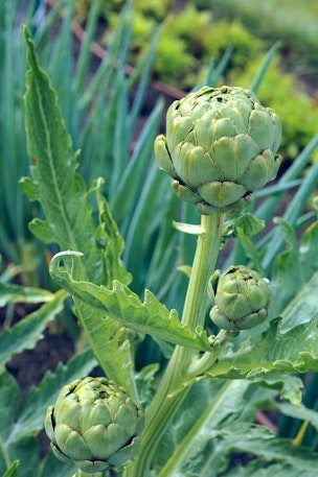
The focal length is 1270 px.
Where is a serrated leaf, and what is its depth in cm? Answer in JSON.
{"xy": [53, 168], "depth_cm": 97.4}
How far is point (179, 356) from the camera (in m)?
0.871
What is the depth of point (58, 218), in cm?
96.8
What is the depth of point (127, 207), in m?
1.343
